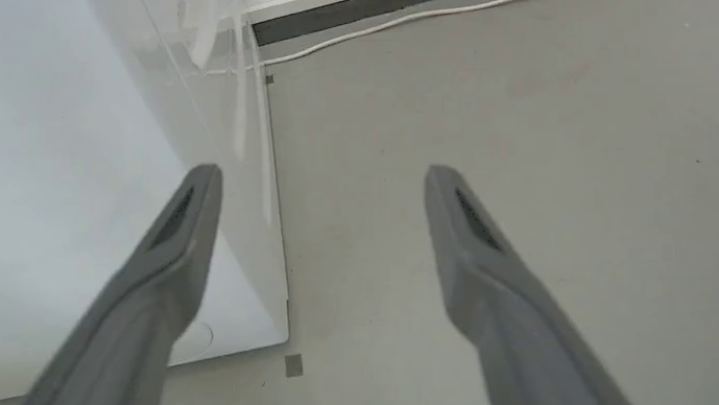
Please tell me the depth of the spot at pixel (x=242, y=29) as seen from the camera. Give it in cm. 64.7
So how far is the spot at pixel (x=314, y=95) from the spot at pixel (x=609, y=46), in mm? 406
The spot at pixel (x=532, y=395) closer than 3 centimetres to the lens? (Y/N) N.
